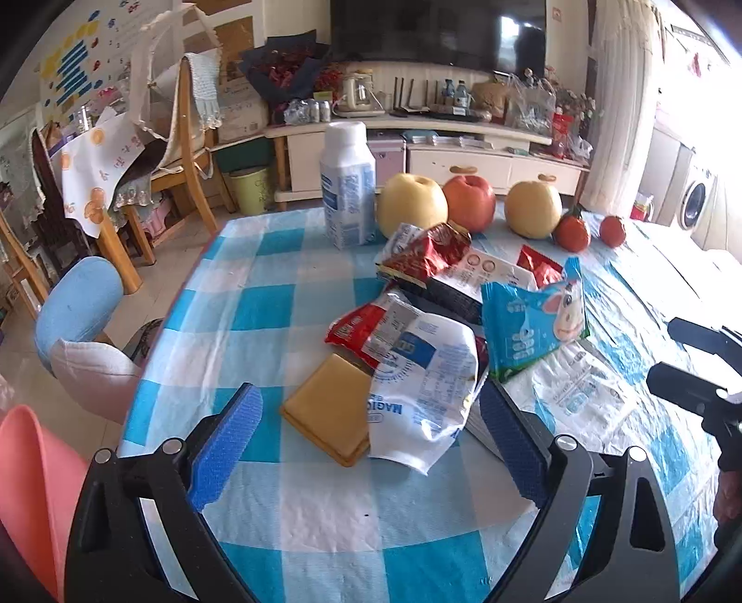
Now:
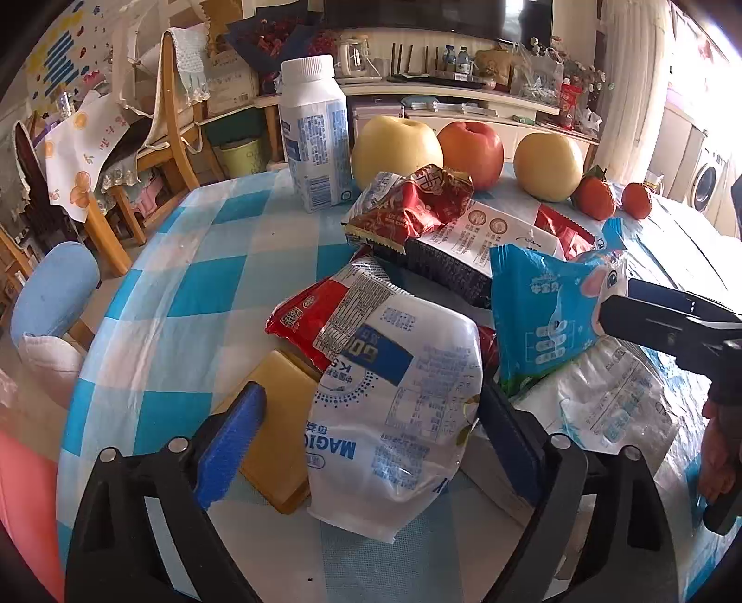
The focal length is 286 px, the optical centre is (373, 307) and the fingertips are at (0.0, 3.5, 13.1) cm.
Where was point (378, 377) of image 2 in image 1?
[414, 364]
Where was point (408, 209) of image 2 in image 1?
[427, 257]
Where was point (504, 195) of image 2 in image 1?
[496, 236]
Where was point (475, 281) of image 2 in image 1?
[471, 305]
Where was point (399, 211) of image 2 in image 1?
[421, 259]
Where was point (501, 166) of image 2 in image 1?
[493, 213]
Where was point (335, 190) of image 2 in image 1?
[363, 233]
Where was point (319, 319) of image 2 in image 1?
[365, 332]
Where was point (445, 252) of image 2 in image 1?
[451, 286]
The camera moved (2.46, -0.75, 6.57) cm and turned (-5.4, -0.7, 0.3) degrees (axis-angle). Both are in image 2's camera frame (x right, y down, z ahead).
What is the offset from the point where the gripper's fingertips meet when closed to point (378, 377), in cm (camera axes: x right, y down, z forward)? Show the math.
Same point in image 1: (414, 364)
Lens distortion: small
With the camera's turn undone = (414, 364) rotated by (5.4, 0.7, -0.3) degrees = (417, 336)
Parallax in y = 336 − 377 = -41 px
Pixels from centre = 336 − 307 = 29 px
Depth = (focal length × move down − pixels from centre × move ahead) ÷ parallax = (286 × (-0.75) − 29 × 6.57) ÷ (-41) = (-214.5 − 190.53) ÷ (-41) = -405.03 ÷ (-41) = 9.9 cm
Right of the camera = (x − centre x) × depth ÷ focal length = (378 − 373) × 9.9 ÷ 286 = 0.2 cm
Down from the camera = (y − centre y) × depth ÷ focal length = (377 − 307) × 9.9 ÷ 286 = 2.4 cm
From the fingertips = (right, down, depth) − fingertips = (0.2, 2.4, 9.9) − (0.0, 3.5, 13.1) = (0.2, -1.1, -3.2) cm
Between the fingers? maybe
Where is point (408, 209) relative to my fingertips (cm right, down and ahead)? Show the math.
Same point in image 1: (427, 257)
Lens distortion: small
With the camera's turn undone = (427, 257) rotated by (5.4, 0.7, -0.3) degrees = (431, 228)
Parallax in x = 431 − 408 = 23 px
Pixels from centre = 431 − 373 = 58 px
Depth = (focal length × move right − pixels from centre × move ahead) ÷ parallax = (286 × 2.46 − 58 × 6.57) ÷ 23 = (703.56 − 381.06) ÷ 23 = 322.5 ÷ 23 = 14.0 cm
Right of the camera ≈ 1.8 cm
Down from the camera ≈ -5.0 cm
From the fingertips = (right, down, depth) − fingertips = (1.8, -5.0, 14.0) − (0.0, 3.5, 13.1) = (1.8, -8.5, 0.9) cm
Between the fingers? no
